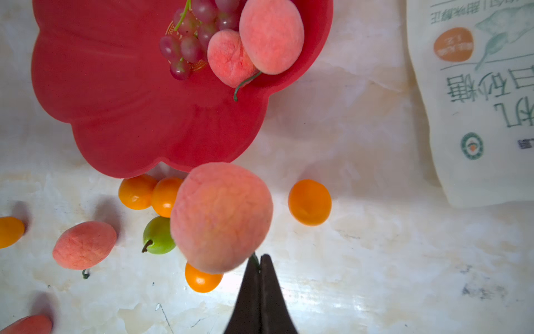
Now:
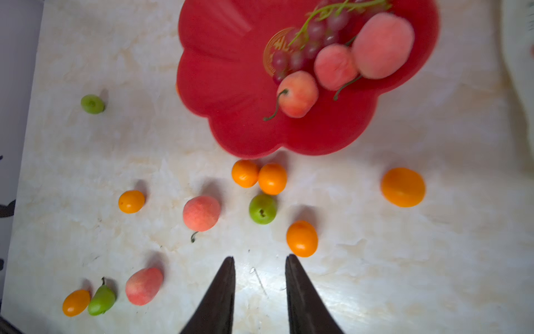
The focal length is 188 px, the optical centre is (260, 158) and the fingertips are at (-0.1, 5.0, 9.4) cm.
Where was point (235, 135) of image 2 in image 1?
[110, 147]
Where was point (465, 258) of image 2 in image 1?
[375, 275]
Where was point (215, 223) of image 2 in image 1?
[107, 255]
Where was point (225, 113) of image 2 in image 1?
[102, 117]
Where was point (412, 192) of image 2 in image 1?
[315, 210]
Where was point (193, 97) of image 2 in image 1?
[57, 95]
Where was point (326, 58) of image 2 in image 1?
[215, 47]
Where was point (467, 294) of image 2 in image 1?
[377, 315]
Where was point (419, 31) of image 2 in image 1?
[313, 17]
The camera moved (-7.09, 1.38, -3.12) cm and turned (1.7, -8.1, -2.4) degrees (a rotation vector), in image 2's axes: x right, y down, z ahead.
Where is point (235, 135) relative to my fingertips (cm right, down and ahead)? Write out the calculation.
Same point in image 1: (110, 147)
Lens distortion: small
With the camera's turn undone = (110, 147) rotated by (-1.7, 8.1, 2.4) degrees = (150, 148)
Parallax in x = 150 − 235 = -85 px
Pixels from centre = 150 − 260 = -110 px
Depth = (focal length × move right − pixels from centre × move ahead) ÷ parallax = (188 × (-7.09) − (-110) × (-3.12)) ÷ (-85) = (-1332.92 − 343.2) ÷ (-85) = -1676.12 ÷ (-85) = 19.7 cm
Right of the camera ≈ -2.6 cm
Down from the camera ≈ -2.2 cm
Offset = (right, down, depth) − fingertips = (-2.6, -2.2, 19.7) − (-0.1, 5.0, 9.4) = (-2.5, -7.2, 10.3) cm
If I closed now, would that point be between the fingertips? no
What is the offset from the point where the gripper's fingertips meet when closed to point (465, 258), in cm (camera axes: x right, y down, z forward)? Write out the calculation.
Same point in image 1: (375, 275)
Lens distortion: small
With the camera's turn undone = (375, 275) rotated by (-1.7, 8.1, 2.4) degrees = (412, 302)
Parallax in x = 412 − 465 = -53 px
Pixels from centre = 412 − 260 = 152 px
Depth = (focal length × move right − pixels from centre × move ahead) ÷ parallax = (188 × (-7.09) − 152 × (-3.12)) ÷ (-53) = (-1332.92 − (-474.24)) ÷ (-53) = -858.68 ÷ (-53) = 16.2 cm
Right of the camera ≈ 17.8 cm
Down from the camera ≈ 8.1 cm
Offset = (right, down, depth) − fingertips = (17.8, 8.1, 16.2) − (-0.1, 5.0, 9.4) = (17.9, 3.1, 6.8) cm
If I closed now, would that point be between the fingertips? no
